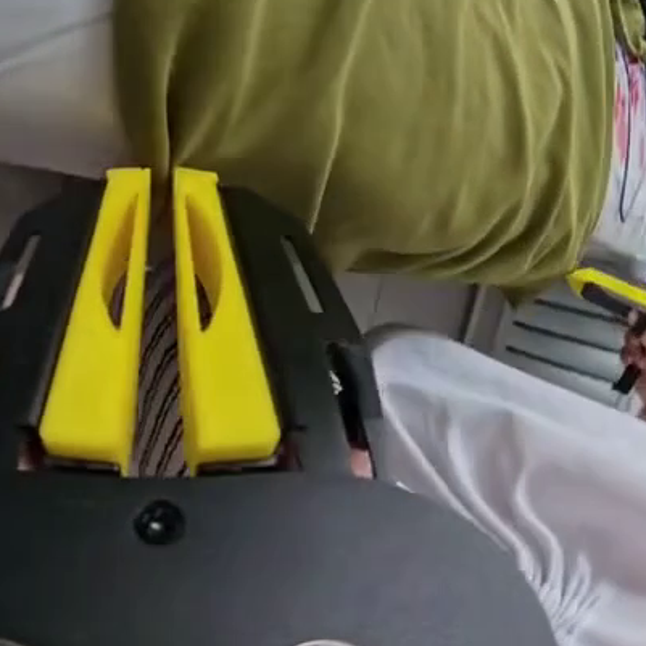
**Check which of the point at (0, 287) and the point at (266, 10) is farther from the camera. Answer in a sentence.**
Of the point at (0, 287) and the point at (266, 10), the more distant from the viewpoint is the point at (266, 10).

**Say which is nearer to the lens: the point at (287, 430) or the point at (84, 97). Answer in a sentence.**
Of the point at (287, 430) and the point at (84, 97), the one in front from the camera's view is the point at (287, 430).

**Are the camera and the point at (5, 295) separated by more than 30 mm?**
yes

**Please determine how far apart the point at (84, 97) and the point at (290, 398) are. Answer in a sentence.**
The straight-line distance between the point at (84, 97) and the point at (290, 398) is 123 mm.

